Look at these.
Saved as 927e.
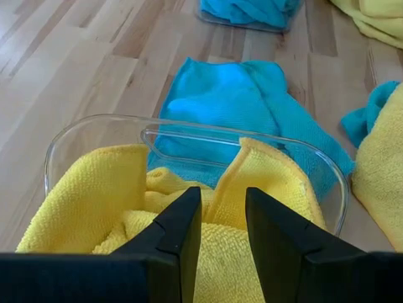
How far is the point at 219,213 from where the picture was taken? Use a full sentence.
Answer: From the lens, the point at 219,213 is about 16.2 centimeters away.
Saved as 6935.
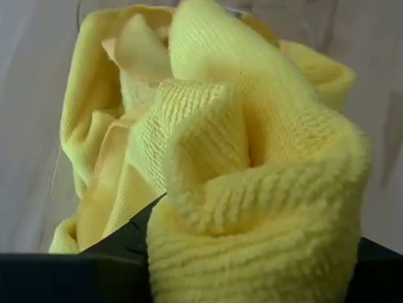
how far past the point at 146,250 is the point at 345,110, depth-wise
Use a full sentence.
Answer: In this image, the point at 345,110 is behind the point at 146,250 by roughly 24.4 centimeters.
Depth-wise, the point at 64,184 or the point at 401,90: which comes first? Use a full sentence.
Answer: Between the point at 64,184 and the point at 401,90, the lens is nearest to the point at 64,184.
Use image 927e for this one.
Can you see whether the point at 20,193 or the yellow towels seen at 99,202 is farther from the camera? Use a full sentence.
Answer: Seen from the camera, of the point at 20,193 and the yellow towels seen at 99,202 the further one is the point at 20,193.
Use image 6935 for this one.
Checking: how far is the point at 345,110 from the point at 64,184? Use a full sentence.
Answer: distance from the point at 345,110 to the point at 64,184 is roughly 31.0 centimeters
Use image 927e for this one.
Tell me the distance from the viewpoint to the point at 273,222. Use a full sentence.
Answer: The point at 273,222 appears at a camera distance of 7.4 centimeters.
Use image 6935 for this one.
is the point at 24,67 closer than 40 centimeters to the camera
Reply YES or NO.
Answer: YES
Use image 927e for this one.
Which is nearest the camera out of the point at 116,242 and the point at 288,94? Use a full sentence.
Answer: Out of the point at 116,242 and the point at 288,94, closest to the camera is the point at 116,242.
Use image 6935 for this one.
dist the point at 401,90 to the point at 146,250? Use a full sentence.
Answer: A string stretched from the point at 401,90 to the point at 146,250 would measure 36.6 centimeters.
